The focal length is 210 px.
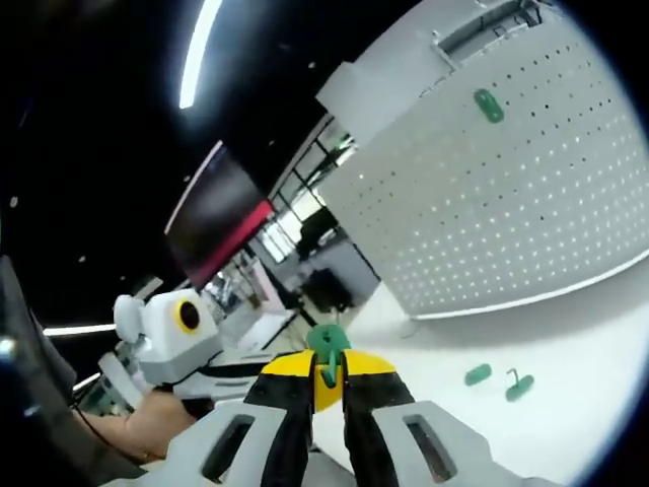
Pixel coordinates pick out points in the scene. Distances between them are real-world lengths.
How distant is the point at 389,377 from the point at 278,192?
18.269ft

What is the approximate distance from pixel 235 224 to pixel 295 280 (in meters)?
4.448

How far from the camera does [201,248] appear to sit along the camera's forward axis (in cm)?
77.3

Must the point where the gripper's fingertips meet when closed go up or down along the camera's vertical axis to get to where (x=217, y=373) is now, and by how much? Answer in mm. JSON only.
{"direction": "down", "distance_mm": 43}

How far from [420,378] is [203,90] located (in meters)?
2.606

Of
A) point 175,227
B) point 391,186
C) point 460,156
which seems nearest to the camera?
point 460,156

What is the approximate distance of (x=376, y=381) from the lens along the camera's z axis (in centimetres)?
7.2

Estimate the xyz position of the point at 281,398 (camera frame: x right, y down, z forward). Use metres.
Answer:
(-0.016, 0.051, 0.061)

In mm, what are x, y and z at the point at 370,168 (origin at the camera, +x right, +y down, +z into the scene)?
(67, -131, 322)

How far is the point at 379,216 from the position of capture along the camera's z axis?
1.206 ft

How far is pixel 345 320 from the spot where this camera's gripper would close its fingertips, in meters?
2.536

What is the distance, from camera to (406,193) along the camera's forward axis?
30.9 centimetres

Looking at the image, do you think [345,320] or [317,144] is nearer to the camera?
[345,320]

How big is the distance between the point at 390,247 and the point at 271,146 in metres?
3.721

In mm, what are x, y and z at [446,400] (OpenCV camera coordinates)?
(182, 230, 233)

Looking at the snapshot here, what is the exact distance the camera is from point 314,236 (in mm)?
3040

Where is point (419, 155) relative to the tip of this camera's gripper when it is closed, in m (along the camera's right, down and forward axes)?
(0.115, -0.188, 0.132)

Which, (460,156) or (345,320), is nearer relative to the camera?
(460,156)

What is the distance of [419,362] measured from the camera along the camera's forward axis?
34.7 centimetres

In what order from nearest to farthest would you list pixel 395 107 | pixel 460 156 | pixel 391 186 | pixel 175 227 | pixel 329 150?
pixel 460 156 < pixel 391 186 < pixel 175 227 < pixel 395 107 < pixel 329 150

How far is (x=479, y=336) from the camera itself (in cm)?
29.1

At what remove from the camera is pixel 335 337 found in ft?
0.402

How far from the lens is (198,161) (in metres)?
2.321

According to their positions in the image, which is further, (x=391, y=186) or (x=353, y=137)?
(x=353, y=137)

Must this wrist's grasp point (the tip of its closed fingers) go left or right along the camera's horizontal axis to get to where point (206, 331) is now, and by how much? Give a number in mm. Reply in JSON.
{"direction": "left", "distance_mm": 112}

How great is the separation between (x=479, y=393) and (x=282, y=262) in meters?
5.259

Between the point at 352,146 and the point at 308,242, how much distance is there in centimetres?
195.4
